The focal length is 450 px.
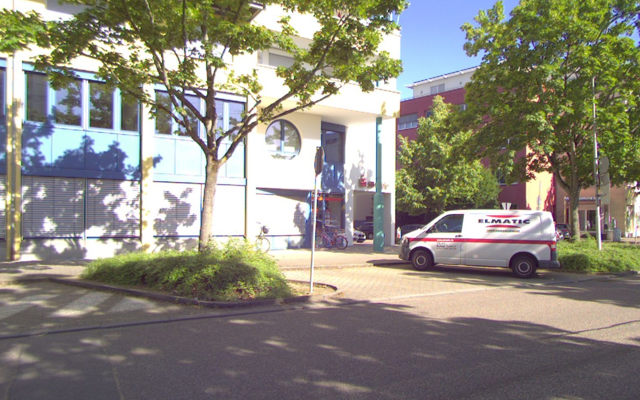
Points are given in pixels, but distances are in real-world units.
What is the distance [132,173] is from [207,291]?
9020 millimetres

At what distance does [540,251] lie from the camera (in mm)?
13158

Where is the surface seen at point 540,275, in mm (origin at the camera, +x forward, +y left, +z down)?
(13102, -6379, 2114)

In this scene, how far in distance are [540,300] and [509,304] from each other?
0.98m

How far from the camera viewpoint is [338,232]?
21.9m

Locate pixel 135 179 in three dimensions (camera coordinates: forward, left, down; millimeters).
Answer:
(16091, 6628, -694)

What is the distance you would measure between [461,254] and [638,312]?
6.27m

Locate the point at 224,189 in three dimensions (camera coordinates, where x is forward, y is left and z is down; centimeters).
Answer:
(1776, 378, -41)

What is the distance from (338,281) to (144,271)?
4492 mm

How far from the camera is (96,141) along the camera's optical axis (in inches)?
610

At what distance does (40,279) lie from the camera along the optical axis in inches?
406

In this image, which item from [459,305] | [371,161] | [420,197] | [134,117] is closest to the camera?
[459,305]

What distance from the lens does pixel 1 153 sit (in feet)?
46.2

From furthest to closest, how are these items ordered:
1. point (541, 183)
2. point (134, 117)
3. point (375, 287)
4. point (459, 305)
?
1. point (541, 183)
2. point (134, 117)
3. point (375, 287)
4. point (459, 305)

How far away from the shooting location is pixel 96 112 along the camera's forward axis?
68.4 feet

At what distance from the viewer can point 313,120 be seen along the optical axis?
21.9 meters

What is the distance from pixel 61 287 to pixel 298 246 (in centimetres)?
1245

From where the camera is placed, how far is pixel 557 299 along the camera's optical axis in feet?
30.4

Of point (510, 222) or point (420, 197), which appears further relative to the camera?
point (420, 197)

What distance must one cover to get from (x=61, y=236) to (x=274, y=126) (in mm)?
10186

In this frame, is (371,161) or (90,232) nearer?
(90,232)

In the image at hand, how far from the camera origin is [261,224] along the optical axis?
61.6 feet
